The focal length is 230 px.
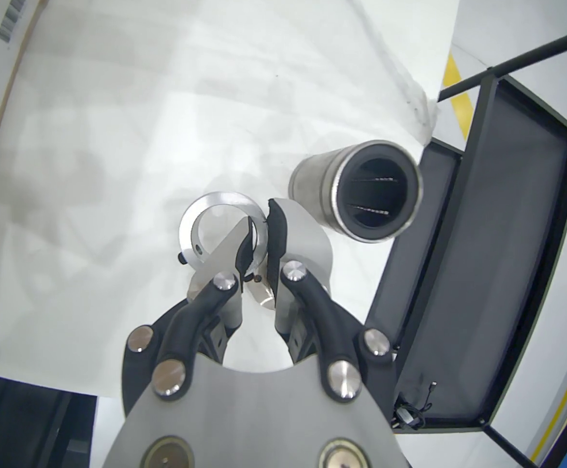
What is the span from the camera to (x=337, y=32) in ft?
0.524

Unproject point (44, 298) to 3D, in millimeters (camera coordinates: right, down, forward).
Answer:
(-175, 48, 149)

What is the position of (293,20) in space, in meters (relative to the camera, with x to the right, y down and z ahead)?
(0.007, -0.155, 0.151)

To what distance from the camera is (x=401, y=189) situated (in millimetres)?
125

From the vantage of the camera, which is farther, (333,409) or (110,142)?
(110,142)

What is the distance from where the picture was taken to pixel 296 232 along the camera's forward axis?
10.8 centimetres

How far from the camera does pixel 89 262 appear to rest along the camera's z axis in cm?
15.2

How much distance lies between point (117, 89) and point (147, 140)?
0.038 m

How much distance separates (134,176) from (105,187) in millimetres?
21

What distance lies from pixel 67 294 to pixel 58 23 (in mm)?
187

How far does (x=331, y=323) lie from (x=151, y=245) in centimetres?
14.3

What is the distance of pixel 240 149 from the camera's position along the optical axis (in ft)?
0.531

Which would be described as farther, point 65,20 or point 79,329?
point 79,329

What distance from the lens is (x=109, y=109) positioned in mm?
135

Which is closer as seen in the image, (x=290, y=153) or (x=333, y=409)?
(x=333, y=409)

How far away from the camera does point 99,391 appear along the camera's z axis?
0.572ft

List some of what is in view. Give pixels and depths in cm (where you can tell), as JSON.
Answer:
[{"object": "metal ring", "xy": [221, 198]}, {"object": "table", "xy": [108, 142], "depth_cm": 13.9}, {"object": "steel cylinder", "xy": [323, 175], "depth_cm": 12.1}]

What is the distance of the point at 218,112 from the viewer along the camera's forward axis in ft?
0.501
